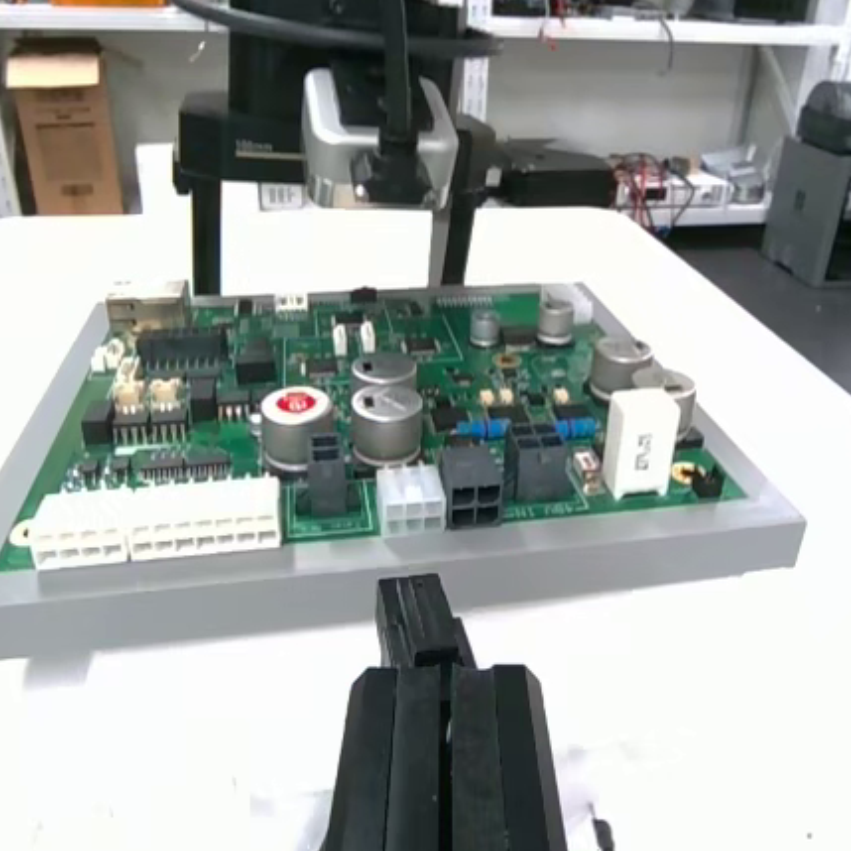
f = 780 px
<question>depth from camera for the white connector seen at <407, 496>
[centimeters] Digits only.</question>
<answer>17.8</answer>
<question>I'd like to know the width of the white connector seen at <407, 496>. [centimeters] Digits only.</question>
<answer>1.6</answer>
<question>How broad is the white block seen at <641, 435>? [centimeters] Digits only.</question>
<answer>1.6</answer>
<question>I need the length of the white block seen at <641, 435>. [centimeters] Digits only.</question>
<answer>2.6</answer>
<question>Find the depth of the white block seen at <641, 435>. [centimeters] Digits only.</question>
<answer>18.7</answer>
